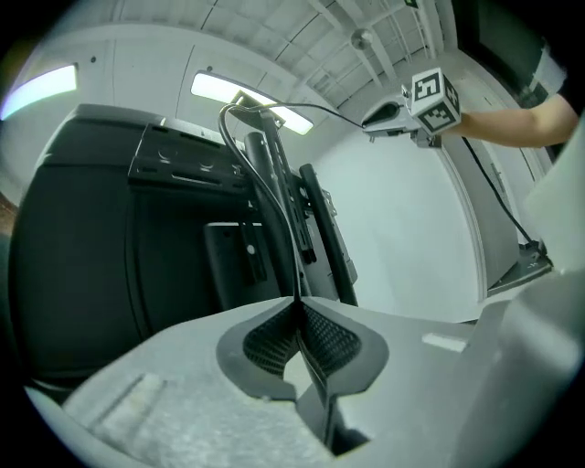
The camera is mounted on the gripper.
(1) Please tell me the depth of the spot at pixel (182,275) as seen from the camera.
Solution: ~7.0 inches.
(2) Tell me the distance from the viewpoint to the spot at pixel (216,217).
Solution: ~9.3 inches.
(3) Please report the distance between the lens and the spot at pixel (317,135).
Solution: ~67.1 inches.
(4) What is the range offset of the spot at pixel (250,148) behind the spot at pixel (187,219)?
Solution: ~1.5 inches.
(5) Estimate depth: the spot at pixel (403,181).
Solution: ~41.7 inches.
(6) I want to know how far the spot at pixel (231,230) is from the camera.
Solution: ~10.0 inches.
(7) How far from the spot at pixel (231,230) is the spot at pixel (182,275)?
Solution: ~4.7 inches.
